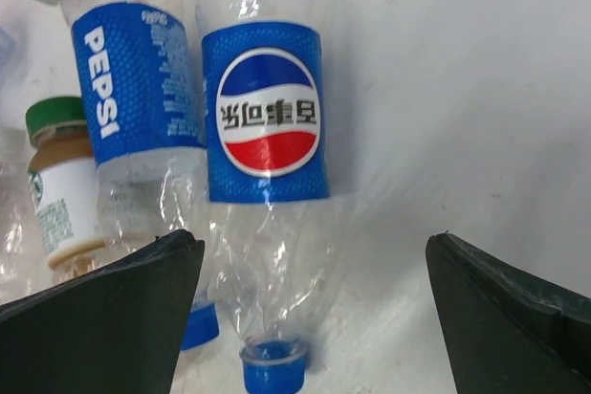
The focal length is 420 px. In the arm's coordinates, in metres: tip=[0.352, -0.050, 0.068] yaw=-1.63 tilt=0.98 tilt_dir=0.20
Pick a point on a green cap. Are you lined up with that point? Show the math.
Green cap: pixel (54, 112)
Spot straight below the gripper: (359, 232)
Offset right in the picture ≈ -0.165 m
Offset up in the picture ≈ 0.066 m
Picture right, in the arm's axes = (cos(yaw), sin(yaw)) = (cos(-1.63), sin(-1.63)) = (-0.059, -0.998)
Picture up, in the arm's axes = (-sin(yaw), cos(yaw)) = (0.998, -0.059)
Move = offset right · picture right + offset up · picture up = -0.165 · (-0.059, -0.998) + 0.066 · (0.998, -0.059) = (0.076, 0.161) m
Target = tip + move = (0.352, -0.050) + (0.076, 0.161) = (0.428, 0.111) m
Distance to move = √(0.076² + 0.161²) = 0.178 m
Lined up (within 0.02 m)? 0.178 ≥ 0.02, so no
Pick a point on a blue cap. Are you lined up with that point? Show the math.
Blue cap: pixel (274, 356)
Spot straight below the gripper: (359, 232)
Offset right in the picture ≈ -0.036 m
Offset up in the picture ≈ -0.058 m
Picture right, in the arm's axes = (cos(yaw), sin(yaw)) = (cos(-1.63), sin(-1.63)) = (-0.059, -0.998)
Picture up, in the arm's axes = (-sin(yaw), cos(yaw)) = (0.998, -0.059)
Move = offset right · picture right + offset up · picture up = -0.036 · (-0.059, -0.998) + (-0.058) · (0.998, -0.059) = (-0.056, 0.039) m
Target = tip + move = (0.352, -0.050) + (-0.056, 0.039) = (0.296, -0.011) m
Distance to move = √((-0.056)² + 0.039²) = 0.068 m
Lined up (within 0.02 m)? 0.068 ≥ 0.02, so no
